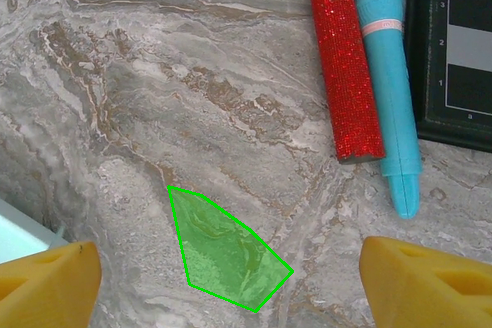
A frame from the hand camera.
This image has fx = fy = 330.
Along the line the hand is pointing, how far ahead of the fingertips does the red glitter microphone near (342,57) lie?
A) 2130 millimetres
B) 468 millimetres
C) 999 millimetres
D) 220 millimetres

D

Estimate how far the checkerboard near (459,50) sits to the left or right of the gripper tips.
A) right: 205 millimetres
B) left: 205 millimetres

A

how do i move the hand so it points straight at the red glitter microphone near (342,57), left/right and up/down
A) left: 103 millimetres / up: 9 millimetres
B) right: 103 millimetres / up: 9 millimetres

B

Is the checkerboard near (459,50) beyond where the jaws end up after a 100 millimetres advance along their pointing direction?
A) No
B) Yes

B

